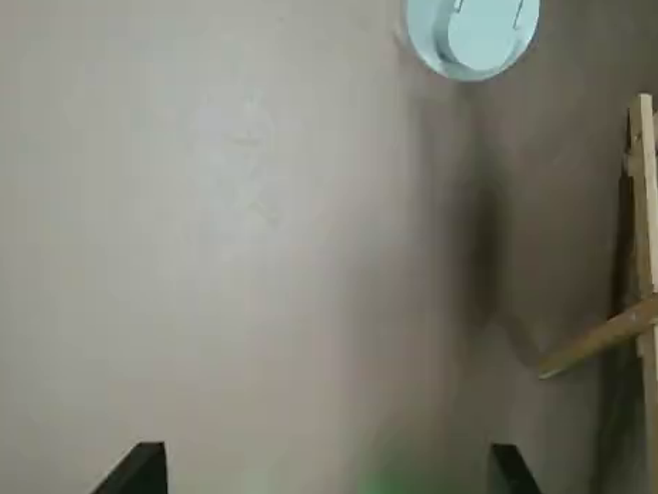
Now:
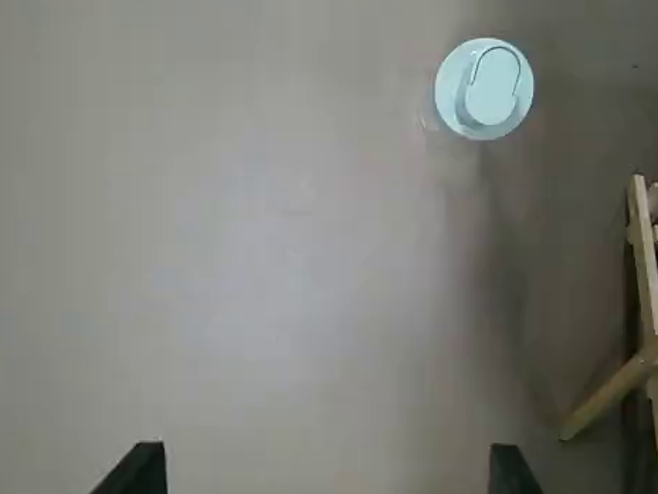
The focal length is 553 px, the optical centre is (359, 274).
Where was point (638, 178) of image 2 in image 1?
[645, 98]
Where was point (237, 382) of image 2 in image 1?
[192, 330]
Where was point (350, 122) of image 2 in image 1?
[304, 30]
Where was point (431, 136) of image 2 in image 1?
[404, 50]
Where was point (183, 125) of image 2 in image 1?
[96, 35]
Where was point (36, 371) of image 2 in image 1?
out of view
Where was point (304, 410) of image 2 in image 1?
[267, 356]
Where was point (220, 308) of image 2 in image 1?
[166, 253]
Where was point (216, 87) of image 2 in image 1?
out of view
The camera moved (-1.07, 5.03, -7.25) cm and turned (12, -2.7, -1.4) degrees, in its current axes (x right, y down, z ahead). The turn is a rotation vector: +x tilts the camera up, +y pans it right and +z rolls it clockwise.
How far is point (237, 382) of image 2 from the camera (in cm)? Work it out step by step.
In image 1: (192, 330)
Lens distortion: small
Without the rotation = (192, 330) rotated by (-12, 2.7, 1.4) degrees = (211, 446)
Disparity in y = 446 - 382 = 64 px
Pixels from centre = 446 - 274 = 172 px
Depth = (focal length * move down - pixels from centre * move ahead) / disparity = (553 * 5.03 - 172 * (-7.25)) / 64 = (2781.59 - (-1247)) / 64 = 4028.59 / 64 = 62.9 cm
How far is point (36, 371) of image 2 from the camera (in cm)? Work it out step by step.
In image 1: out of view, so can't triangulate
Depth by eye ~ 64.6 cm
